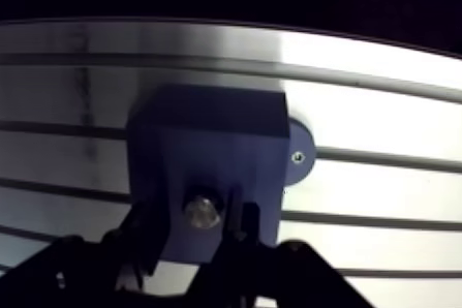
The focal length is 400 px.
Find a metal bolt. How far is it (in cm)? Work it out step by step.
Position in the image: (202, 213)
Edge pixels: (190, 201), (214, 225)
Size in the image = √((214 − 190)² + (225 − 201)²) = 34 px
Physical size ≈ 1.6 cm
Distance = focal length × physical size ÷ size in the image = 400 × 1.6 ÷ 34 = 18.8 cm
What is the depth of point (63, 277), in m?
0.12
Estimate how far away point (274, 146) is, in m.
0.17
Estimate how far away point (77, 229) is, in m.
0.28
